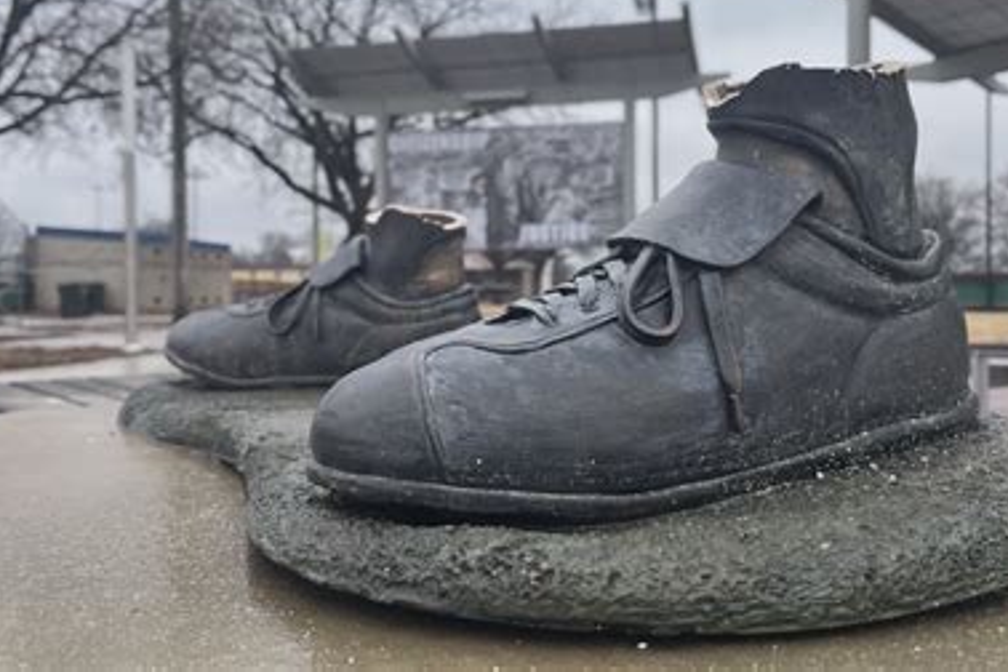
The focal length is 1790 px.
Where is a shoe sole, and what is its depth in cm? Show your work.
Position in the image: (646, 497)
Endpoints: (316, 481), (972, 422)
Apparent span = √((972 - 316)² + (481 - 422)²) = 659 px
Real span ≈ 30.3 cm
Depth = focal length × real span / apparent span = 1790 × 30.3 / 659 = 82.3 cm
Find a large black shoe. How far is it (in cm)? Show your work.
Position in the image: (692, 334)
Endpoints: (345, 494), (916, 222)
Apparent span = √((916 - 345)² + (494 - 222)²) = 632 px
Real span ≈ 30.3 cm
Depth = focal length × real span / apparent span = 1790 × 30.3 / 632 = 85.8 cm
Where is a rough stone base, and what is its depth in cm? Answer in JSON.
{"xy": [681, 553], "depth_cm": 78.8}
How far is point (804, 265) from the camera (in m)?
0.872
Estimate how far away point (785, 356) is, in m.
0.856
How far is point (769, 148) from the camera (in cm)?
89.4
